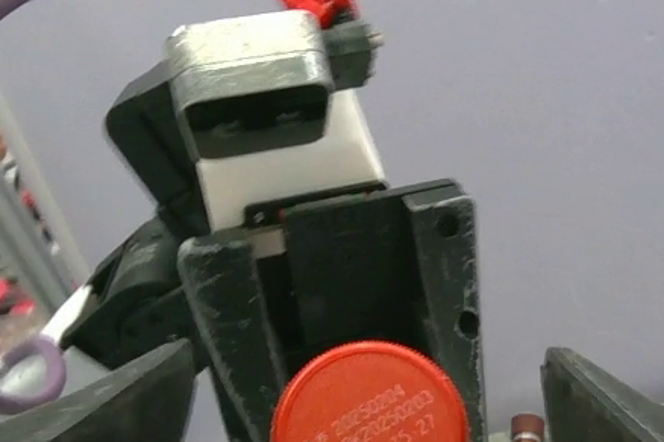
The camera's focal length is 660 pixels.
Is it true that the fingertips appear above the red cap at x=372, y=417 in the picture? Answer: yes
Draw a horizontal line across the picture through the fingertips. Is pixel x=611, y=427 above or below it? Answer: below
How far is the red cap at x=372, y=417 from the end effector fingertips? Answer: 21mm
